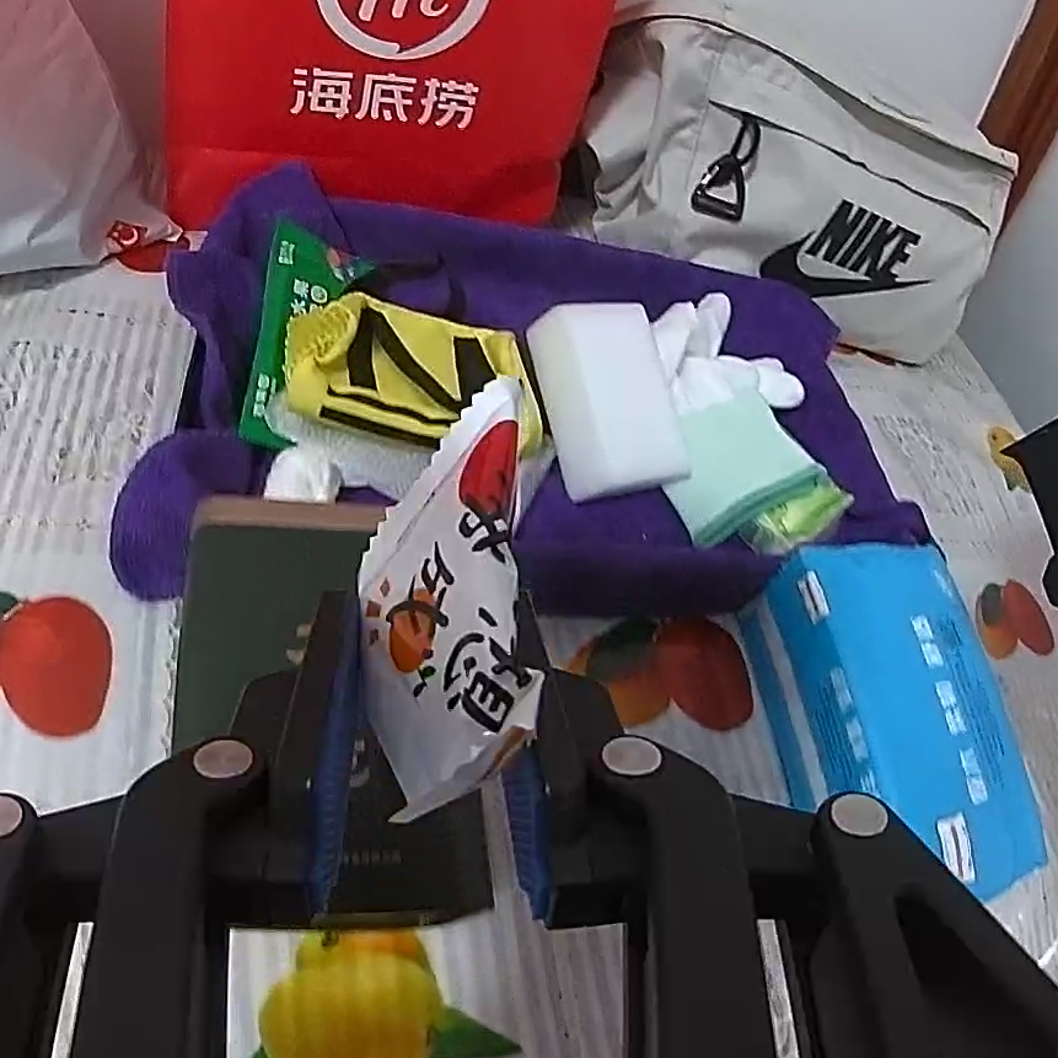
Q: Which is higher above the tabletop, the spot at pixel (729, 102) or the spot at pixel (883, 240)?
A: It's the spot at pixel (729, 102).
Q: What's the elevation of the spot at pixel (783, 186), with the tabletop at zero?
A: Its height is 95 millimeters.
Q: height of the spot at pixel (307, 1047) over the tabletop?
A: It's 0 millimeters up.
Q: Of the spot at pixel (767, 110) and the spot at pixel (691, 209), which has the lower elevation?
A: The spot at pixel (691, 209) is lower.
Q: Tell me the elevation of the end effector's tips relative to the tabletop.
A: The drop is 128 millimeters.
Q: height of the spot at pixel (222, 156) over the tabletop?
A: It's 46 millimeters up.
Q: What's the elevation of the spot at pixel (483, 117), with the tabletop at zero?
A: Its height is 86 millimeters.
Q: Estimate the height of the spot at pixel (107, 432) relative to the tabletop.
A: Its height is 0 millimeters.
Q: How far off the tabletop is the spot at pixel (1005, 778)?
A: It's 60 millimeters up.
